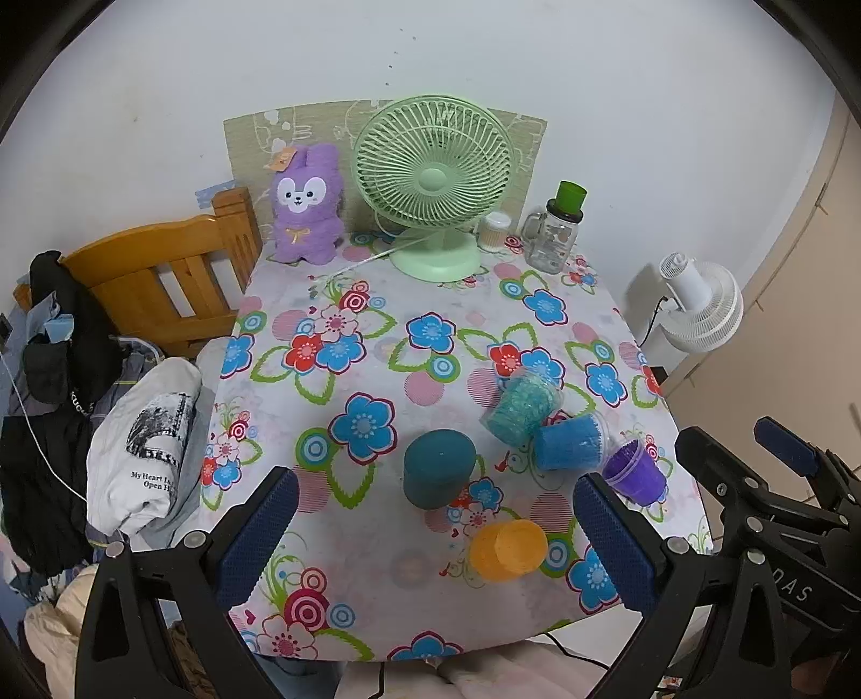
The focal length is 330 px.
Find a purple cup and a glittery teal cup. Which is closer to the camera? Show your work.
Purple cup: pixel (632, 471), depth ≈ 33.1 cm
Glittery teal cup: pixel (530, 397), depth ≈ 37.5 cm
Comparison: 33.1 < 37.5
Closer to the camera: purple cup
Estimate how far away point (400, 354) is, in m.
0.469
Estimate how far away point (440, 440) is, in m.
0.287
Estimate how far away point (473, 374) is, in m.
0.463
